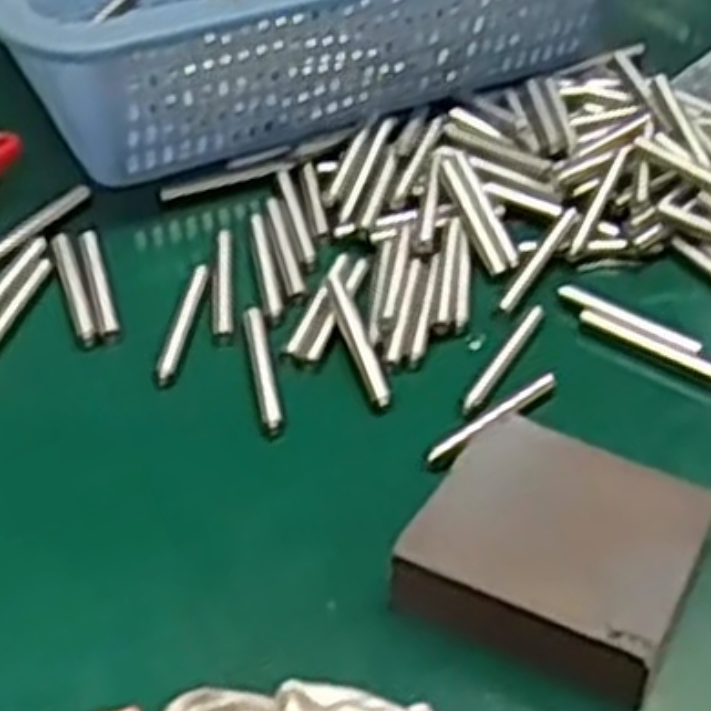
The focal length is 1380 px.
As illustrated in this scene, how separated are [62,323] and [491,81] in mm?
237

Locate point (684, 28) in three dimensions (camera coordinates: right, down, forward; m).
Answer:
(0.208, -0.207, 0.856)

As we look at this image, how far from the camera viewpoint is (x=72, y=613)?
41.8 centimetres

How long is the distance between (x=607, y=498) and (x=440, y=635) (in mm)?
66

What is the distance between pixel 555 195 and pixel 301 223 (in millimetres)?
103

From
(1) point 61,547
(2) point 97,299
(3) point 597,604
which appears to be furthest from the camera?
(2) point 97,299

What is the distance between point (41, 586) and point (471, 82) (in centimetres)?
31.1

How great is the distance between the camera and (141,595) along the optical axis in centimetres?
42.4

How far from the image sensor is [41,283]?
52.1 centimetres

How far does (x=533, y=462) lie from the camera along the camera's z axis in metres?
0.43

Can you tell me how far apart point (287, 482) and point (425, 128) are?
198 mm

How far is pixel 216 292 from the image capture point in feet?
1.71

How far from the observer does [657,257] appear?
0.55 metres

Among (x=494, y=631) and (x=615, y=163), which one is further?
(x=615, y=163)

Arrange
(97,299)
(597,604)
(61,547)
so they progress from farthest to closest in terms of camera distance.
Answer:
(97,299), (61,547), (597,604)

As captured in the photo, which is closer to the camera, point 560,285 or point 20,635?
point 20,635

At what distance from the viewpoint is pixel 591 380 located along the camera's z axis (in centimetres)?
50.3

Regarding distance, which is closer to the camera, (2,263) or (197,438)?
(197,438)

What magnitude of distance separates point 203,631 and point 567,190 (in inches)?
9.56

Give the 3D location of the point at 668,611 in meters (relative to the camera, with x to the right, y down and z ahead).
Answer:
(0.090, 0.074, 0.394)

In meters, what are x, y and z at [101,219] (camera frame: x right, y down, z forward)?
(-0.101, -0.054, 0.558)

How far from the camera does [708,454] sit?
0.47 metres

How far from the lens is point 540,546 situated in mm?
404
